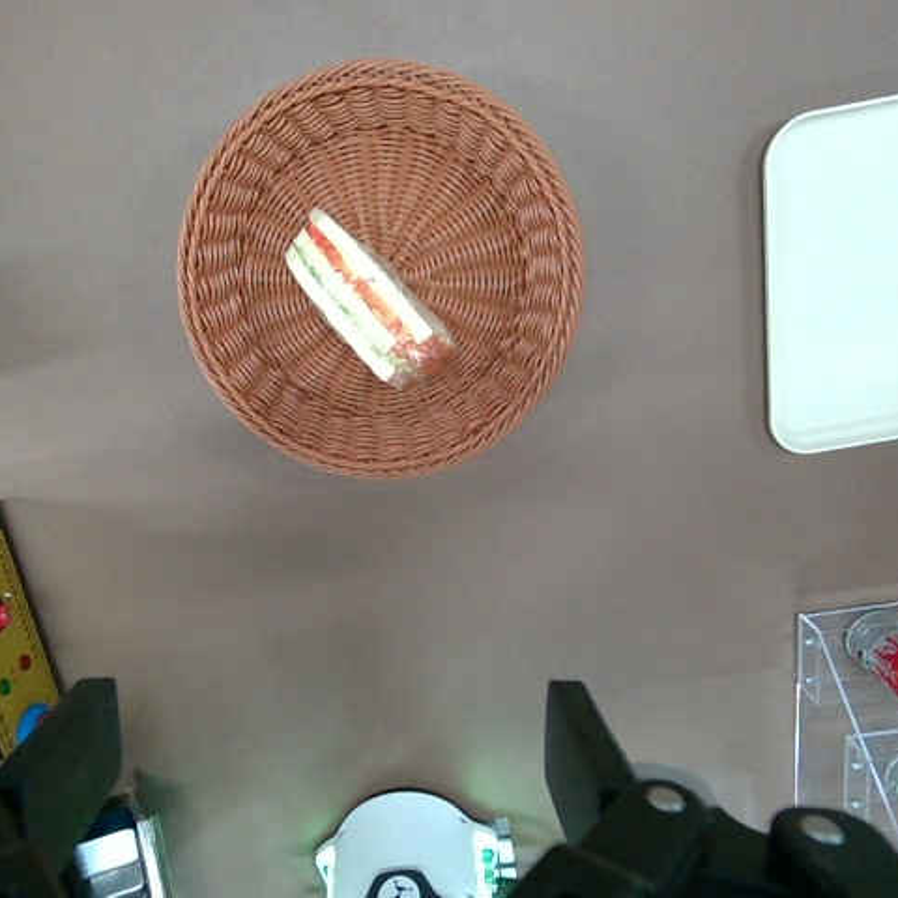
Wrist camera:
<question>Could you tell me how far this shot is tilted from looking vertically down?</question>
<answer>18 degrees</answer>
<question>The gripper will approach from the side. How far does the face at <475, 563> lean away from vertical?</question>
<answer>90 degrees</answer>
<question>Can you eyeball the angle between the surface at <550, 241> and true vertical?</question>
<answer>23 degrees</answer>
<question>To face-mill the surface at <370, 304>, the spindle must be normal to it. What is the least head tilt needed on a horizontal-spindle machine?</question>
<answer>46 degrees</answer>
